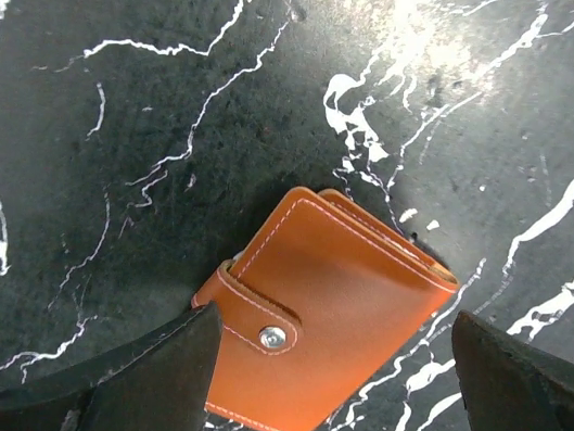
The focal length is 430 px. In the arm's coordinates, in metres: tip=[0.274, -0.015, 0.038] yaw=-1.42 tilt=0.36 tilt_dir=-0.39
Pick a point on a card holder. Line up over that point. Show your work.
Card holder: at (327, 293)
Where the gripper would land: (331, 306)
Offset right in the picture: about -0.001 m
Offset up in the picture: about 0.005 m
Picture right, in the arm's axes = (cos(yaw), sin(yaw)) = (cos(-1.42), sin(-1.42)) = (0.150, -0.989)
Picture up, in the arm's axes = (-sin(yaw), cos(yaw)) = (0.989, 0.150)
Move = offset right * picture right + offset up * picture up = -0.001 * (0.150, -0.989) + 0.005 * (0.989, 0.150) = (0.005, 0.002) m
Goal = tip + move = (0.274, -0.015) + (0.005, 0.002) = (0.279, -0.013) m
Length of the move = sqrt(0.005^2 + 0.002^2) = 0.005 m
Already lined up (within 0.02 m)? 0.005 < 0.02, so yes
